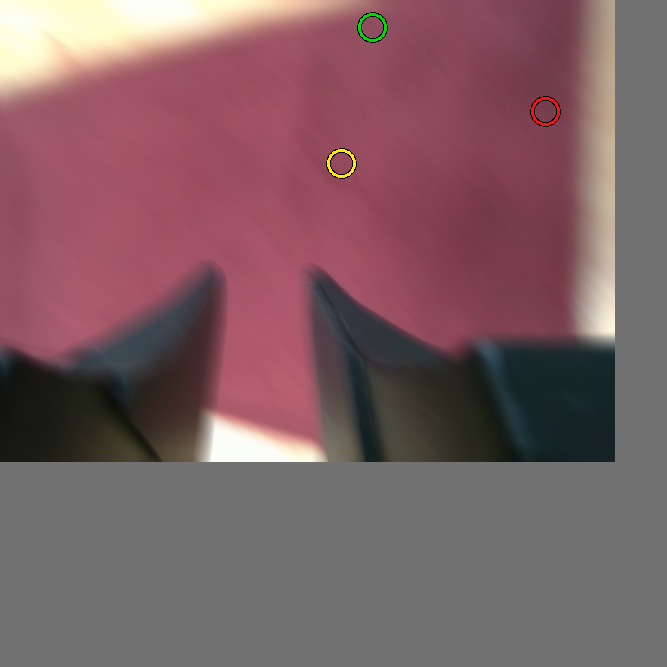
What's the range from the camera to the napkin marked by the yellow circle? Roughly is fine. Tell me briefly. Looks like 9 inches.
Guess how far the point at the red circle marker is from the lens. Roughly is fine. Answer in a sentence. It's 7 inches away.
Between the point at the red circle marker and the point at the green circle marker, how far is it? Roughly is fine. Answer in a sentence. It comes to 3 inches.
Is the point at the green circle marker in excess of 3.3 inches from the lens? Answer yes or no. yes
